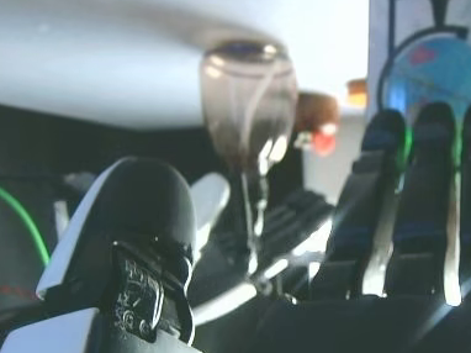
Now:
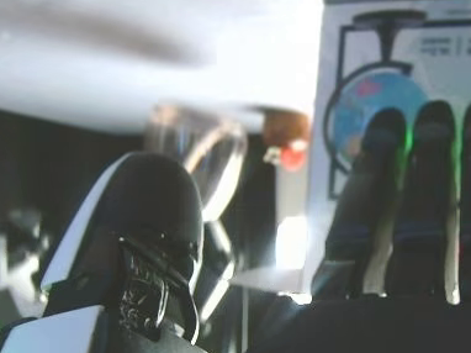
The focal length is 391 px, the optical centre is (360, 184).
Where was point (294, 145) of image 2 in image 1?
[324, 129]
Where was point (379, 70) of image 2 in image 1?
[433, 36]
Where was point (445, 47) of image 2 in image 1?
out of view
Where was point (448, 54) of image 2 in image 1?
out of view
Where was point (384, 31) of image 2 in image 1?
out of view
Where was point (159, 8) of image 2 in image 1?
out of view
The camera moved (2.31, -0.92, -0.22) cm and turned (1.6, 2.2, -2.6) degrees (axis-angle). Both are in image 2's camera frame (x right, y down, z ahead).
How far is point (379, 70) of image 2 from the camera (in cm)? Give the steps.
Match in image 1: (433, 36)
Lens distortion: small
With the camera's turn undone = (433, 36) rotated by (-1.6, -2.2, 2.6) degrees = (423, 52)
Disparity in x = 423 - 379 = 44 px
Pixels from centre = 423 - 360 = 63 px
Depth = (focal length * move right - pixels from centre * move ahead) / disparity = (391 * 2.31 - 63 * (-0.22)) / 44 = (903.21 - (-13.86)) / 44 = 917.07 / 44 = 20.8 cm
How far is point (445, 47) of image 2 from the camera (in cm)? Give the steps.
Match in image 1: out of view, so can't triangulate
Depth ≈ 19.6 cm
